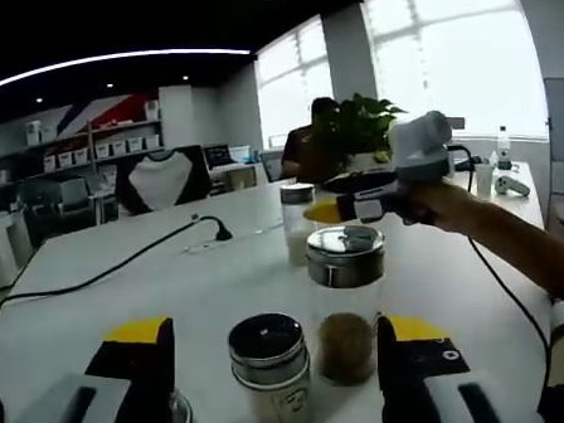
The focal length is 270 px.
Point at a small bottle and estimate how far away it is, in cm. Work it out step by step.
Location: (296, 195)
Endpoints: (283, 226), (313, 223)
Span in pixels = √((313 - 283)² + (226 - 223)²) = 30 px
True span ≈ 4.7 cm
Depth = focal length × true span / span in pixels = 270 × 4.7 / 30 = 42.3 cm
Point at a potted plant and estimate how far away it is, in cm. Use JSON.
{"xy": [351, 130], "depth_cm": 95.9}
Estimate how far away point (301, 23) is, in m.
2.992
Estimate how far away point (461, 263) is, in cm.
32.3
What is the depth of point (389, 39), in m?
2.215
